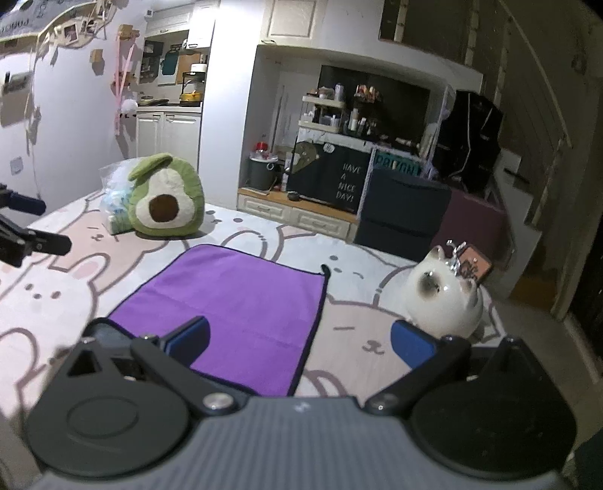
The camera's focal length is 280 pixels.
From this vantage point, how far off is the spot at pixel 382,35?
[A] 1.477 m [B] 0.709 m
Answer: A
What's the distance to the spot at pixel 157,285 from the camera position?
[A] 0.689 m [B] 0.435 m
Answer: B
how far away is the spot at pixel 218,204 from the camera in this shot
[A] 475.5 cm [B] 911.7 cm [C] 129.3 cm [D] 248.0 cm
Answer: D
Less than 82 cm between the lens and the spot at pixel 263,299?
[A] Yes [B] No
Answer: A
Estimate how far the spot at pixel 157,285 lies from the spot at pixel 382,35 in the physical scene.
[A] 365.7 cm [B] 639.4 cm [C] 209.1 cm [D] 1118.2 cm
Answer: C
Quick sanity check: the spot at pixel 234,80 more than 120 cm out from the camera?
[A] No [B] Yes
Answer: B
